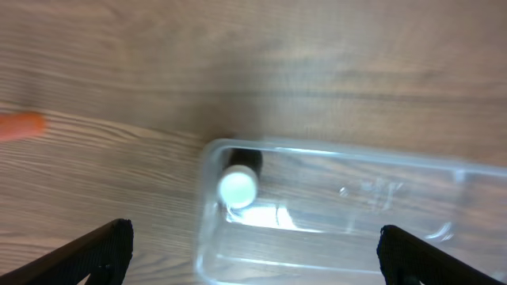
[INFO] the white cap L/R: left
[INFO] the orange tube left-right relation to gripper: left
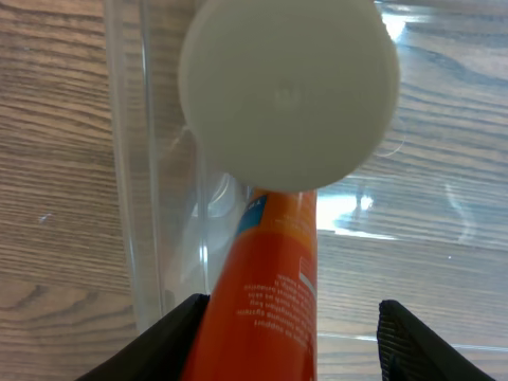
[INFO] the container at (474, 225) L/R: right
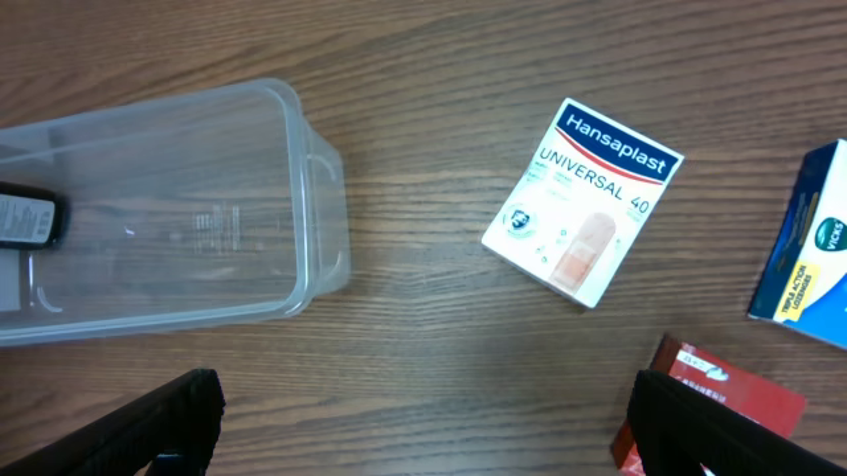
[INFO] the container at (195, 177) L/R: left
